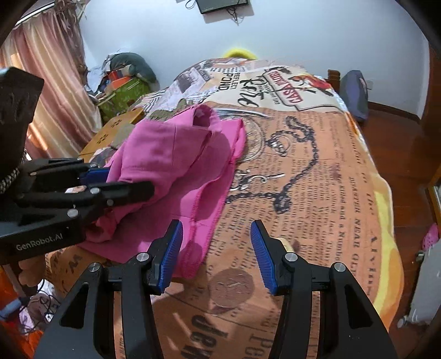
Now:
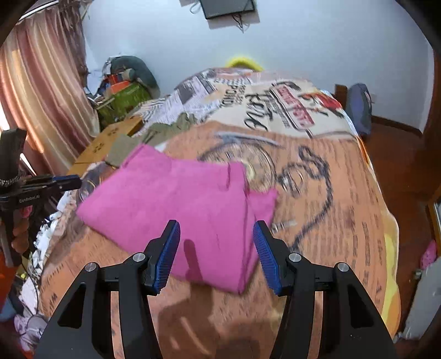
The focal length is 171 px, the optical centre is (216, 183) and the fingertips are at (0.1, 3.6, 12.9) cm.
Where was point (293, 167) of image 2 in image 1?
[281, 133]
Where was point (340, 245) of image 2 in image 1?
[327, 192]
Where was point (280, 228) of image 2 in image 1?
[269, 180]
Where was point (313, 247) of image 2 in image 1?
[300, 194]
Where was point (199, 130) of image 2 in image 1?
[196, 108]
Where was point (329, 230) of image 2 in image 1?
[315, 181]
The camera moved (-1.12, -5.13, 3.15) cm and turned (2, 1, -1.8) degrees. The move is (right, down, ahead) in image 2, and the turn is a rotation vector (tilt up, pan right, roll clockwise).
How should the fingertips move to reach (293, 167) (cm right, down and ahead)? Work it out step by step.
Match in image 1: (281, 133)
Lens distortion: too large to triangulate
Estimated depth ≈ 26.7 cm
Right of the camera ≈ 13.2 cm
Down from the camera ≈ -2.7 cm
From the fingertips = (right, down, depth) - fingertips = (13.2, -2.7, 26.7) - (0.1, 3.6, 12.9) = (13.1, -6.3, 13.8) cm
Between the fingers? no
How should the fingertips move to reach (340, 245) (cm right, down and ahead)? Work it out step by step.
Match in image 1: (327, 192)
Lens distortion: too large to triangulate
Estimated depth ≈ 15.5 cm
Right of the camera ≈ 15.1 cm
Down from the camera ≈ 7.5 cm
From the fingertips = (right, down, depth) - fingertips = (15.1, 7.5, 15.5) - (0.1, 3.6, 12.9) = (15.0, 3.9, 2.6) cm
Between the fingers? no
